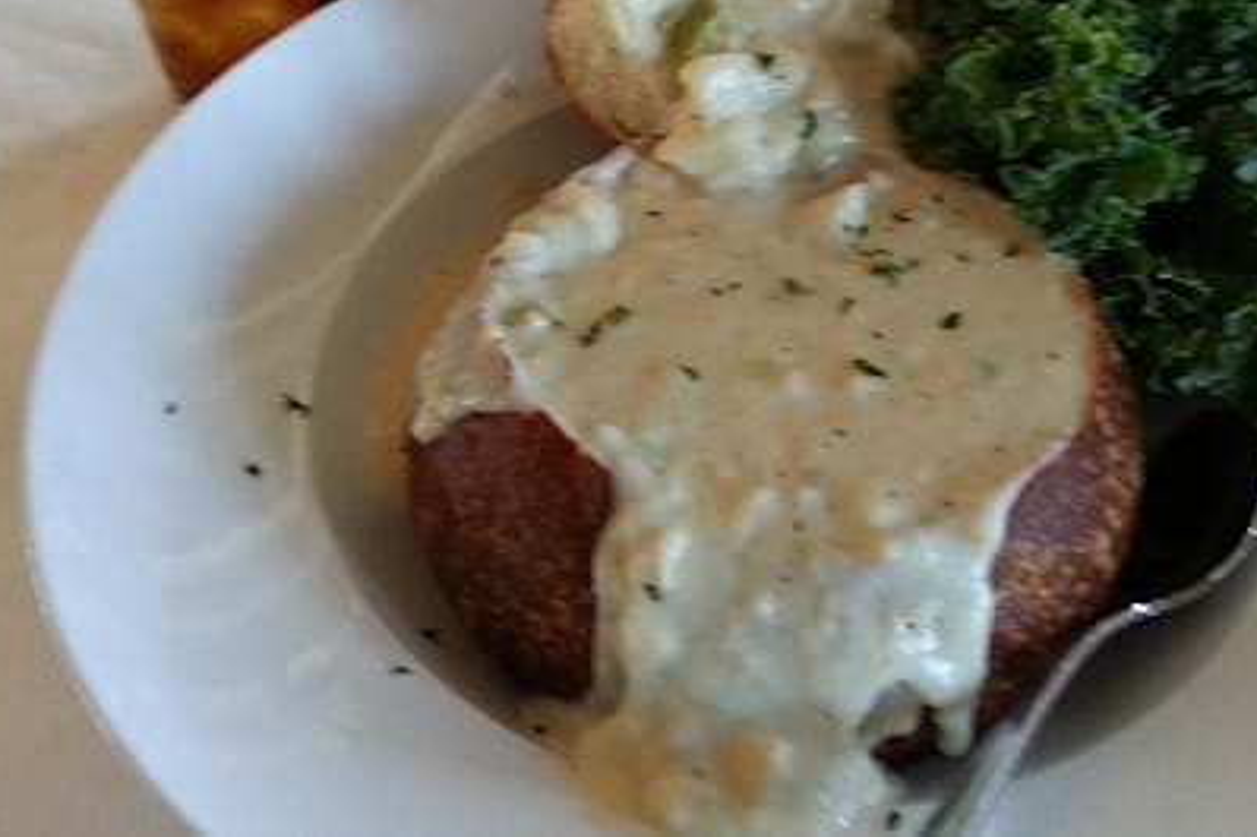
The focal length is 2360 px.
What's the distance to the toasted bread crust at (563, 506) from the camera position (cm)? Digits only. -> 46.9
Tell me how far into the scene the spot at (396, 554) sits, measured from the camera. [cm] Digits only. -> 50.5
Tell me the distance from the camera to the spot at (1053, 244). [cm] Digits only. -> 50.9
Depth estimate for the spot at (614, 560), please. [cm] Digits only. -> 45.9
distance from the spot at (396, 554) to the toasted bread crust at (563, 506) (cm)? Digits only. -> 5.5
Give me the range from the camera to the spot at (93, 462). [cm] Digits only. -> 48.2
